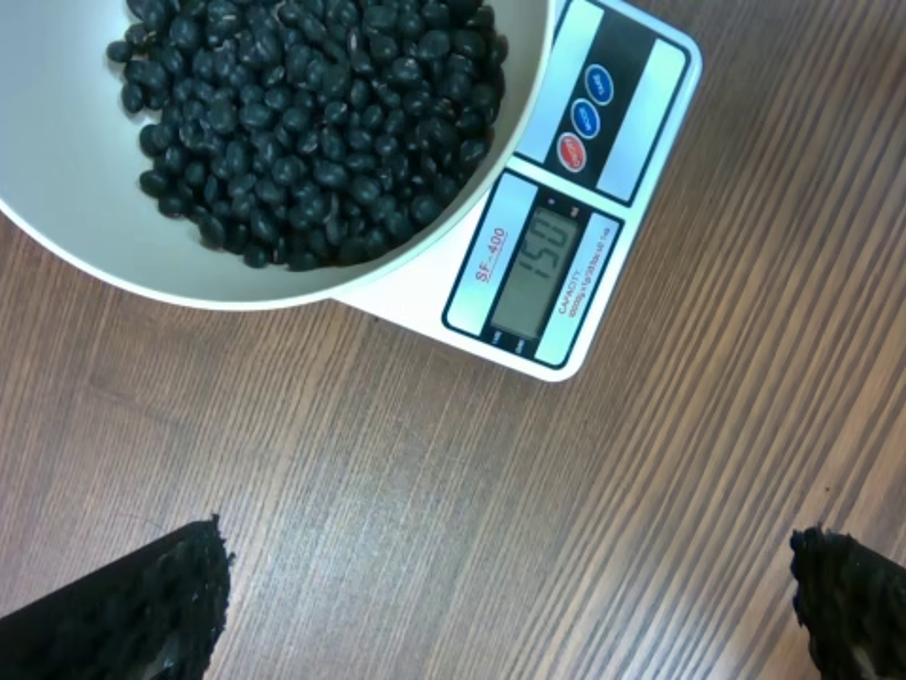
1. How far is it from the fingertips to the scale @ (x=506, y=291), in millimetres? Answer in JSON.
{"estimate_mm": 166}
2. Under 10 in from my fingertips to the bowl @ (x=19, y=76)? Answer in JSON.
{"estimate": true}
